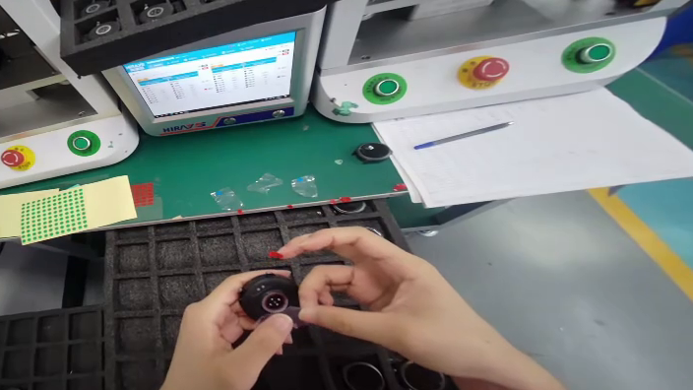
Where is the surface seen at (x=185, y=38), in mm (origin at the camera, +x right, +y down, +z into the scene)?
(-151, -221, 290)

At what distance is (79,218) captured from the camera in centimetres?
39.6

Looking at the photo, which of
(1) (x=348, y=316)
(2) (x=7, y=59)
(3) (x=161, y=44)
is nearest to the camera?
(1) (x=348, y=316)

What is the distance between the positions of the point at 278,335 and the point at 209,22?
0.36 metres

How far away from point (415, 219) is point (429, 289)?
89.6 cm

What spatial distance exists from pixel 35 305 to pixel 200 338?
85.6 cm

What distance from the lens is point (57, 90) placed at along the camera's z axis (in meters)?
0.40

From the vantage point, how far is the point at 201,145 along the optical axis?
19.74 inches

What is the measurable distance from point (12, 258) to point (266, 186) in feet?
2.35

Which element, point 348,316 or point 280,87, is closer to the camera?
point 348,316

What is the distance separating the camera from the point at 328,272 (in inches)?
9.75

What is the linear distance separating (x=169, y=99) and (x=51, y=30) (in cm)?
18.6

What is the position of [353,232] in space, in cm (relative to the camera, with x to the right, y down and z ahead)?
(0.3, 3.1, 22.8)

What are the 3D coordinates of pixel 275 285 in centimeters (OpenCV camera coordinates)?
(-4.5, 8.3, 22.6)

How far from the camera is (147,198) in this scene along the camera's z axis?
1.425 feet

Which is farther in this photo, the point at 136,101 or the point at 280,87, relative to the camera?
the point at 280,87

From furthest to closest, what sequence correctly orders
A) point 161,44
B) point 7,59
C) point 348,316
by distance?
point 7,59, point 161,44, point 348,316

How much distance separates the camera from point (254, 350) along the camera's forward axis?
0.612ft

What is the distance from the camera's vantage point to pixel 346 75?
51.2cm

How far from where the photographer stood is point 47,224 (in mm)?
375

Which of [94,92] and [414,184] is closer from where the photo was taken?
[94,92]

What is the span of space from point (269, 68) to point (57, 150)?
15.04 inches

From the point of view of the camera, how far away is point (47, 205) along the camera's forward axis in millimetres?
391
